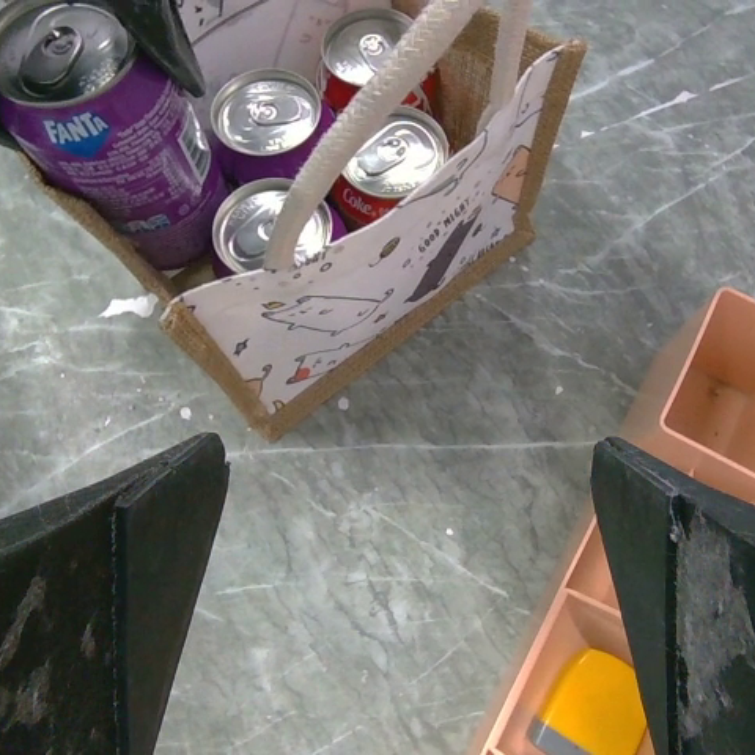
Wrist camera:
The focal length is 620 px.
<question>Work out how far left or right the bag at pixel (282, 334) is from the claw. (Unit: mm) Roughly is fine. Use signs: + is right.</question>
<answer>-66</answer>
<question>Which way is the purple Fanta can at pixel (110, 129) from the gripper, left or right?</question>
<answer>left</answer>
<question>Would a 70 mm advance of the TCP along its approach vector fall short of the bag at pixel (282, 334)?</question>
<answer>yes</answer>
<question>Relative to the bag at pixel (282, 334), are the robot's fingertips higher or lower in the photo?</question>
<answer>lower</answer>
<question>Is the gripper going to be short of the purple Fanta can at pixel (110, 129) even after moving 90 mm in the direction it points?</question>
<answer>yes</answer>
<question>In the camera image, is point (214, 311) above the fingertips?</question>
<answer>yes</answer>
